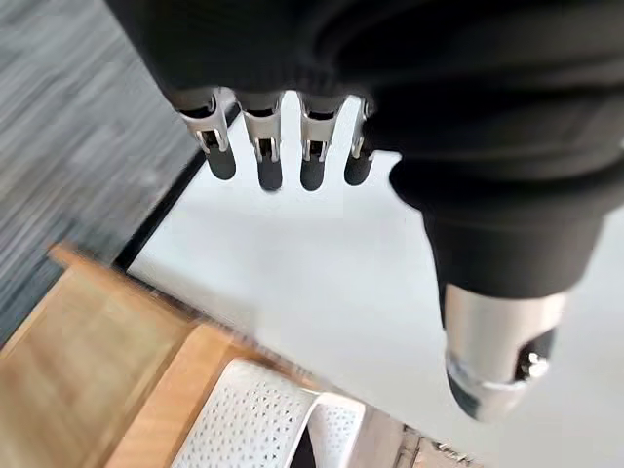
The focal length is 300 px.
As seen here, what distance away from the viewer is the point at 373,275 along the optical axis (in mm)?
549

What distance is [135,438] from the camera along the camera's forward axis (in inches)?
13.12

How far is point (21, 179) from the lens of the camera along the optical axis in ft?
1.822

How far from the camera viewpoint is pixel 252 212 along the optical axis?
683mm

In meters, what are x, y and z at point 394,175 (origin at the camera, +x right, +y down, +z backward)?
(0.018, -0.018, -0.073)

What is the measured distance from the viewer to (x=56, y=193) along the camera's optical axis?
23.56 inches

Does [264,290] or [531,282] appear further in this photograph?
[264,290]

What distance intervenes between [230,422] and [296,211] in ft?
1.350

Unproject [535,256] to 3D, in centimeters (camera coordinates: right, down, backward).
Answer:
(4.3, 0.1, -6.1)

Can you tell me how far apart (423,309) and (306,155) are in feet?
1.355

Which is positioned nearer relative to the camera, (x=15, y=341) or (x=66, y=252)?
(x=15, y=341)

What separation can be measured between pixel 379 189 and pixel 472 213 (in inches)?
23.05

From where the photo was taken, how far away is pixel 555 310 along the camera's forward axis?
0.069 m

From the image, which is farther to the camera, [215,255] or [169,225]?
[169,225]

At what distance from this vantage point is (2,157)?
0.528m

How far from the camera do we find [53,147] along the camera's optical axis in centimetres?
58.1

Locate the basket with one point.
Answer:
(253, 418)

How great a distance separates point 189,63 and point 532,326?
9.9 cm
